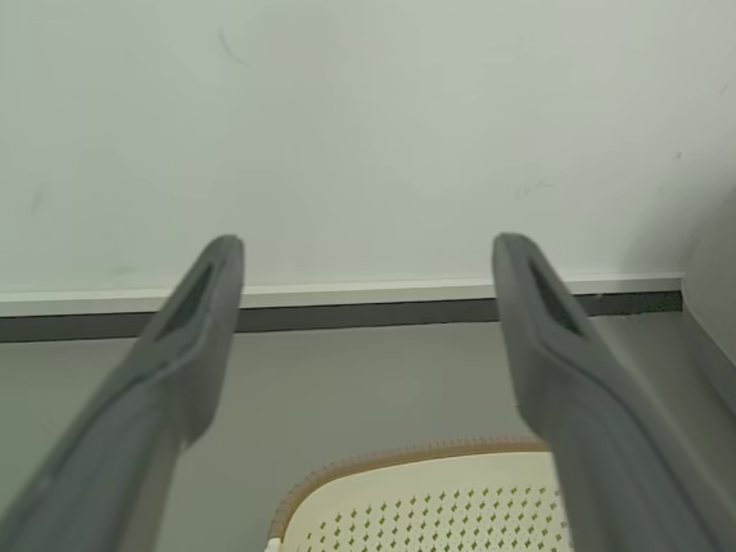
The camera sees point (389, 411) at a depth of 28.9 inches.
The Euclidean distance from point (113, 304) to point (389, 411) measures 13.4 inches.
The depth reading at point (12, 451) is 24.2 inches.
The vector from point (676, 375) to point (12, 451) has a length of 30.1 inches.
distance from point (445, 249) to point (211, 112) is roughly 13.1 inches
